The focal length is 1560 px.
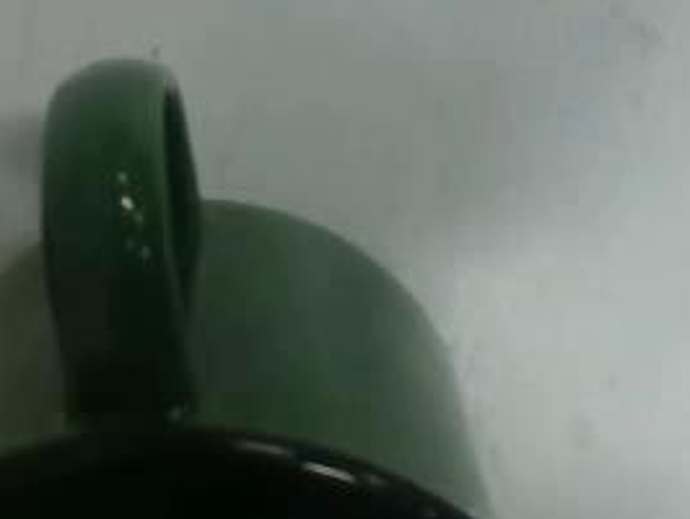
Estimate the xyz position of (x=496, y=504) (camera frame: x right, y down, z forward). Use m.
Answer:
(0.026, 0.042, 0.267)

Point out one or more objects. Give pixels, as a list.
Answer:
- green mug (276, 338)

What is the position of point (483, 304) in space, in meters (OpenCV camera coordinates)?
(0.022, 0.007, 0.254)

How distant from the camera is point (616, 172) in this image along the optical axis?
0.247m

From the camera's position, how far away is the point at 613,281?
25.3 cm

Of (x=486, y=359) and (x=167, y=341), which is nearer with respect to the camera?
(x=167, y=341)

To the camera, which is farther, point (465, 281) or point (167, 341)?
point (465, 281)

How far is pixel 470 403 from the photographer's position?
0.854 feet

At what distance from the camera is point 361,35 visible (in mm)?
238

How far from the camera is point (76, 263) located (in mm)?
143

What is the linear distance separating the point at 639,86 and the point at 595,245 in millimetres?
26

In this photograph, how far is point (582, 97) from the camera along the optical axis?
243 millimetres

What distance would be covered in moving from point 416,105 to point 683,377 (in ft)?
0.210

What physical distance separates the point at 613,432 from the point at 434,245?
45 mm

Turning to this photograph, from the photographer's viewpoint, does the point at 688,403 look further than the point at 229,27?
Yes

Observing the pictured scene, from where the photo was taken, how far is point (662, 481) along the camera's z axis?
26.6cm

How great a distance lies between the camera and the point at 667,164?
9.72 inches
